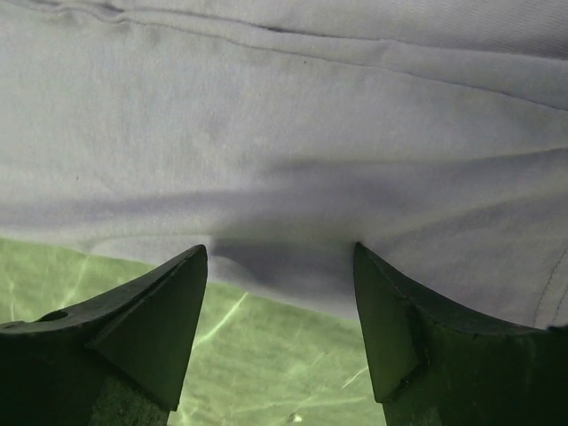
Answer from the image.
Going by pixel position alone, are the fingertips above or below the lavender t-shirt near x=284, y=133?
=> below
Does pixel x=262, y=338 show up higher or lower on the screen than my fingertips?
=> lower
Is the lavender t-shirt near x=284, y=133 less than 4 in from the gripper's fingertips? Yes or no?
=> yes
